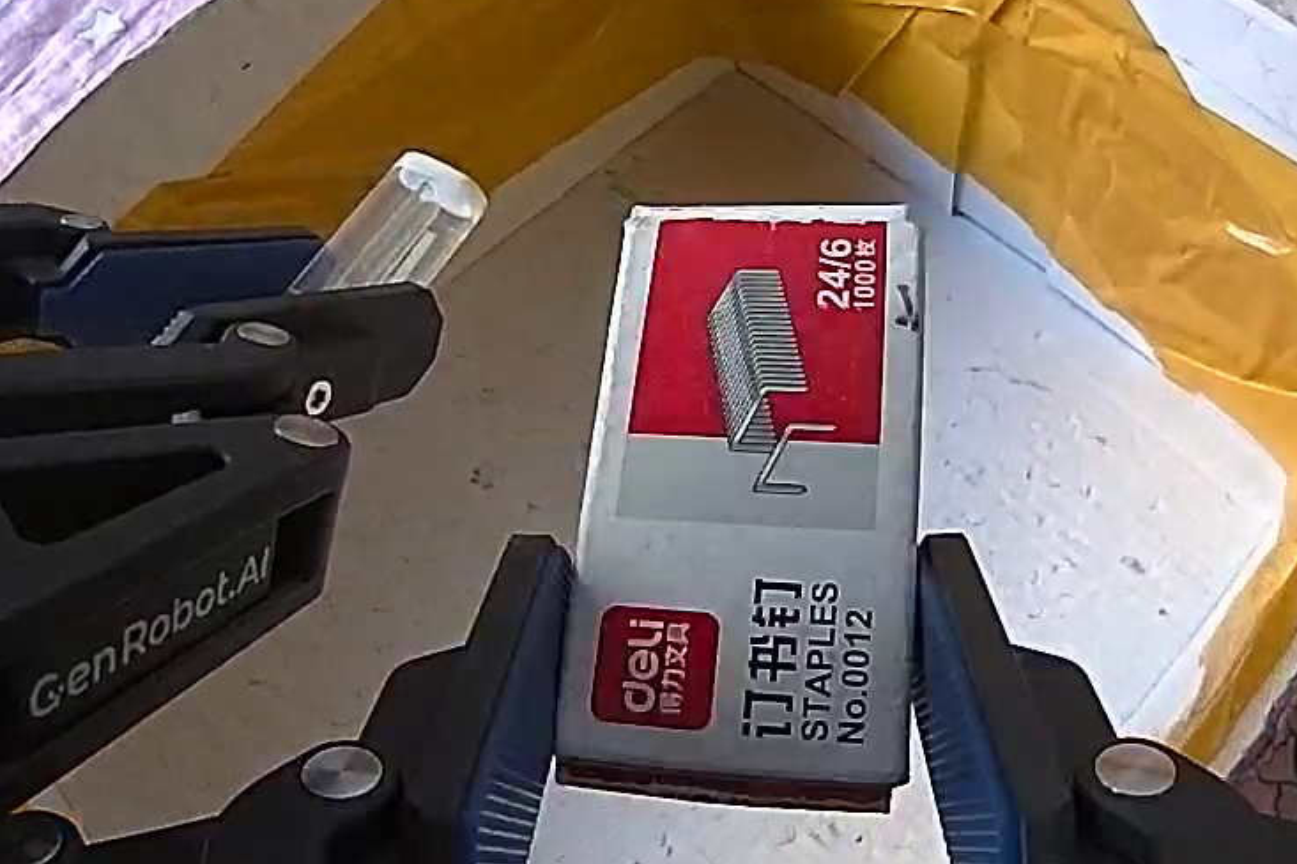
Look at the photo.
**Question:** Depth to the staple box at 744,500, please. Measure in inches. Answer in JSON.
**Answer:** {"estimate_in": 4.6}

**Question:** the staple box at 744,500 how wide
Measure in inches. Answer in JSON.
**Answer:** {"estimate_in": 1.4}

